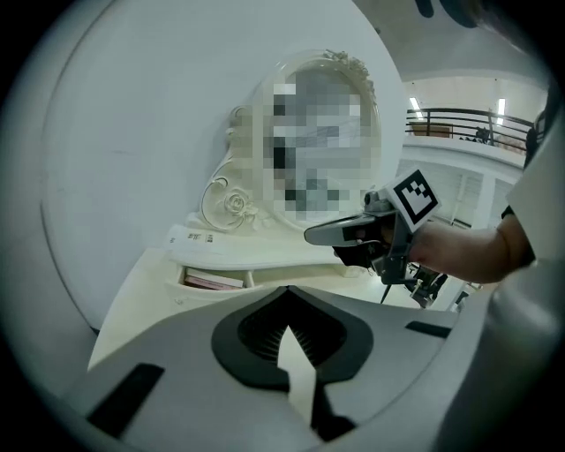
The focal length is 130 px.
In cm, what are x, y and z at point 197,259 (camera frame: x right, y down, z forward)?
(-16.3, 6.8, 22.2)

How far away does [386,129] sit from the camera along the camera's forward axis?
1.589 ft

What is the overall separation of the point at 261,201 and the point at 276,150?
5.96 inches

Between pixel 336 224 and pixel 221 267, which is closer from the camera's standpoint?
pixel 336 224

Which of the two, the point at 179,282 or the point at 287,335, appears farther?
the point at 287,335

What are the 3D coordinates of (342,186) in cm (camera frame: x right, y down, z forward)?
(24.0, -15.2, 50.2)

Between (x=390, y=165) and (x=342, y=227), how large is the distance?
2.554ft

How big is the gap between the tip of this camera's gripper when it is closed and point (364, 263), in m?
0.139

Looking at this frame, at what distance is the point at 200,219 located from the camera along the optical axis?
30.7 cm

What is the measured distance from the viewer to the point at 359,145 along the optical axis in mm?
474

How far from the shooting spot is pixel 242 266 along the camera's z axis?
0.861 ft

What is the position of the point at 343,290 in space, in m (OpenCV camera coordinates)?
(0.216, 0.235, 0.425)

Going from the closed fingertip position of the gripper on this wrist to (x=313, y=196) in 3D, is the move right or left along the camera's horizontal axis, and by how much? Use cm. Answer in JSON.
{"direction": "right", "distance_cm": 9.8}

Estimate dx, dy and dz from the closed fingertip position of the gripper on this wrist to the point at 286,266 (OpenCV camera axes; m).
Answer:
(0.000, 0.053, 0.220)

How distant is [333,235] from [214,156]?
0.321 metres

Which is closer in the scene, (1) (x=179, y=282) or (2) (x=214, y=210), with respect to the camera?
(1) (x=179, y=282)

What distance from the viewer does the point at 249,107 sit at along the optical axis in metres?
0.251

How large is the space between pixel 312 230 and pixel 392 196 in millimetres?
111

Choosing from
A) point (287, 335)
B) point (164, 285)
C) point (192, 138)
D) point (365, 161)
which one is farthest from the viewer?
point (365, 161)

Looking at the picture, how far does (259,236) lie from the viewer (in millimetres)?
399

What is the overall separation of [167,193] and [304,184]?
39.6 centimetres

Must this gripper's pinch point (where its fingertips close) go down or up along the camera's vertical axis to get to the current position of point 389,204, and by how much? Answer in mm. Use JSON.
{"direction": "up", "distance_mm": 78}

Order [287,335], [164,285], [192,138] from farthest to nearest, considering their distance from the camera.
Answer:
[192,138]
[287,335]
[164,285]

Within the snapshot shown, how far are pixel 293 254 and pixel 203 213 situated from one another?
0.876 ft

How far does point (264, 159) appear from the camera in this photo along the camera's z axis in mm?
316

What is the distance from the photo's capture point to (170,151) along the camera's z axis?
242 mm

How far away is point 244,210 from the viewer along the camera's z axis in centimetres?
34.3
